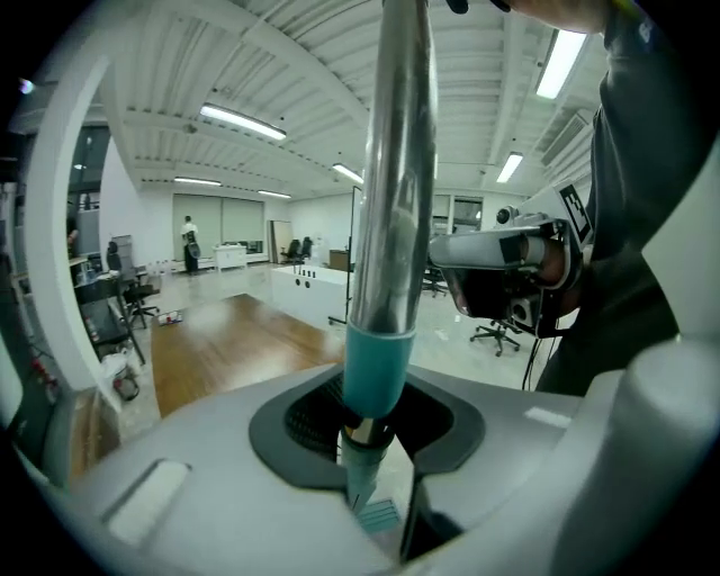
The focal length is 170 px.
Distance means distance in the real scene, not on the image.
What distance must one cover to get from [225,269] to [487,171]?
7.333 metres

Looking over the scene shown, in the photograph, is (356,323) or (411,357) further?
(411,357)

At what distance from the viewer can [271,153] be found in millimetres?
2513

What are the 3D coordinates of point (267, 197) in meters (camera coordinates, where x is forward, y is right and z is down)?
(4.922, -3.214, -2.860)

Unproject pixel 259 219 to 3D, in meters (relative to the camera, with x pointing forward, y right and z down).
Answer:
(5.163, -3.587, -2.165)

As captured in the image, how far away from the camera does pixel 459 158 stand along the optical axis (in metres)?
2.475

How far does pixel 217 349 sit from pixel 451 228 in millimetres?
4817

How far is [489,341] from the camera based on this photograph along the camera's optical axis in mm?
1904

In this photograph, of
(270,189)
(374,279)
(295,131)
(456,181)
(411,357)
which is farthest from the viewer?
(270,189)

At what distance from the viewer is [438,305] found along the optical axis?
3167 mm

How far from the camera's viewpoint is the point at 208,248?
14.853ft

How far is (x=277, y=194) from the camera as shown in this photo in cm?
466.3

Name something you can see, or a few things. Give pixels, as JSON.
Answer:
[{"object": "silver pole", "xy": [394, 169]}]

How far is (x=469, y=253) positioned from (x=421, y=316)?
270.3cm

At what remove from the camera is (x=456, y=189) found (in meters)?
3.758

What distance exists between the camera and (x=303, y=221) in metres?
5.144

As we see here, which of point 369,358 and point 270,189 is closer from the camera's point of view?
point 369,358

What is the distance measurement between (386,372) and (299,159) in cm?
422.4
